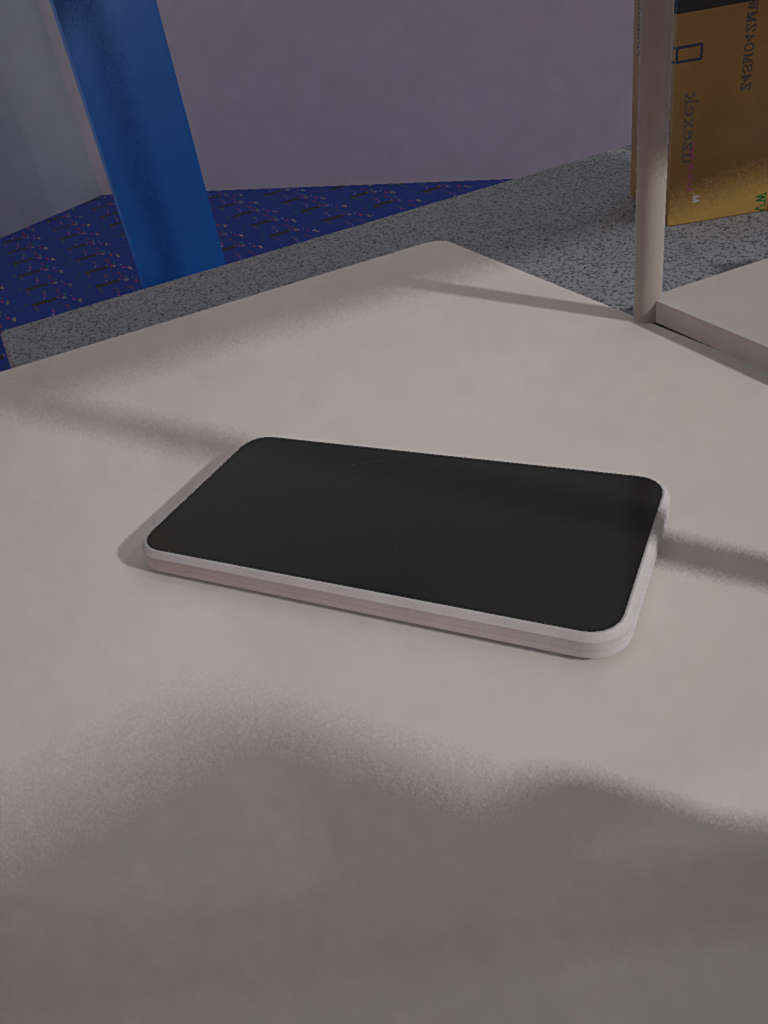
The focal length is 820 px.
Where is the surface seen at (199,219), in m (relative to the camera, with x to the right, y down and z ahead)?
(-0.403, -0.639, 1.786)

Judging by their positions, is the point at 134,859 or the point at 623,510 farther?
the point at 623,510

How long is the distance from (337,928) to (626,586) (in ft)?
0.335

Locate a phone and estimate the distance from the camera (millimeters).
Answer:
[427,540], 227 millimeters

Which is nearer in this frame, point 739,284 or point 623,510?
point 623,510

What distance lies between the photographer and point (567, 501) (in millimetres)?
232

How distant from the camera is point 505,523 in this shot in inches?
8.96

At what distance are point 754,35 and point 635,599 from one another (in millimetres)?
338

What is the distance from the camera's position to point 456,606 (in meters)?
0.203

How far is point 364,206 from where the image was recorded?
3.152m

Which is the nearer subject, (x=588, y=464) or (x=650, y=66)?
(x=588, y=464)

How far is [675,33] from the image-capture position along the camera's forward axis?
39.1cm

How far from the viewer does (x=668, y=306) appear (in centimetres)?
33.0

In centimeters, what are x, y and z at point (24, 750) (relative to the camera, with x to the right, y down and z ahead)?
(-8.6, 5.7, 19.6)

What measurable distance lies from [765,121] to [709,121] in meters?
0.029

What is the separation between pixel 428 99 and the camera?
3.128 meters

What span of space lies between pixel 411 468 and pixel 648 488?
72 millimetres

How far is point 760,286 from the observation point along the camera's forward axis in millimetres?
332
